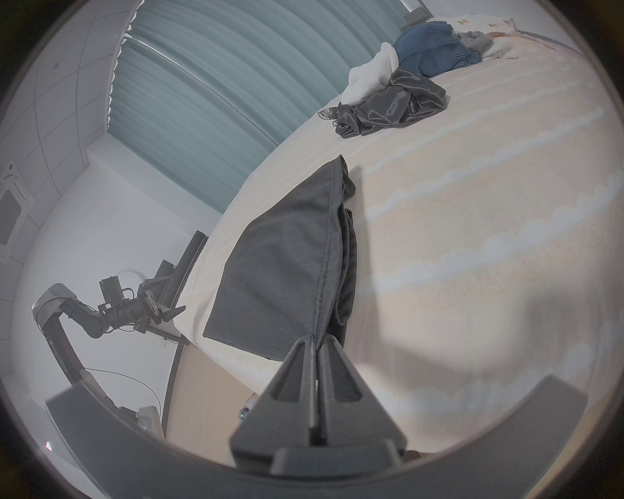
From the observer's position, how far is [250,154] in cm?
169.5

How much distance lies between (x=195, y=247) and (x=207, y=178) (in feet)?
3.34

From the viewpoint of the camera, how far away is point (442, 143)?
131mm

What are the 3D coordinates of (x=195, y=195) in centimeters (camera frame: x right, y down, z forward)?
(-185.9, -87.6, 229.8)

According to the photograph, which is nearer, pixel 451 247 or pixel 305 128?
pixel 451 247

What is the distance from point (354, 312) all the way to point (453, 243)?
3.28 inches

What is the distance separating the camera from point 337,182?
17.0cm

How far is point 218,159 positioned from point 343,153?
213.1cm

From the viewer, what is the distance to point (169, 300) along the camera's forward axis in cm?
175.7

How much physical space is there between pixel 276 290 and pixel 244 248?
144mm

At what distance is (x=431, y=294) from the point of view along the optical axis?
8.6 centimetres

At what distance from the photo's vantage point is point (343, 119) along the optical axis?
282 millimetres

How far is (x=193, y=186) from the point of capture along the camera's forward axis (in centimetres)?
214.5

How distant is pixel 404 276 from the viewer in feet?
0.34

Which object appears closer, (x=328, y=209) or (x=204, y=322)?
(x=328, y=209)

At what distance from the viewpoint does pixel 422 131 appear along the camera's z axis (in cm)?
16.1

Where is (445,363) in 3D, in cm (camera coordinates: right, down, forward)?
(6.9, 5.9, 6.2)

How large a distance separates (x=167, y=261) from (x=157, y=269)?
0.639ft

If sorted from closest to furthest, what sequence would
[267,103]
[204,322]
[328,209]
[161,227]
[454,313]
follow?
1. [454,313]
2. [328,209]
3. [204,322]
4. [267,103]
5. [161,227]

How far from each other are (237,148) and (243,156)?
11.6cm

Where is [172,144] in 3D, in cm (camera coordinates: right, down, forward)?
(-180.1, -135.6, 155.3)

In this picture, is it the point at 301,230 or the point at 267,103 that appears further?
the point at 267,103

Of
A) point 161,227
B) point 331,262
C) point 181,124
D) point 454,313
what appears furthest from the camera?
point 161,227
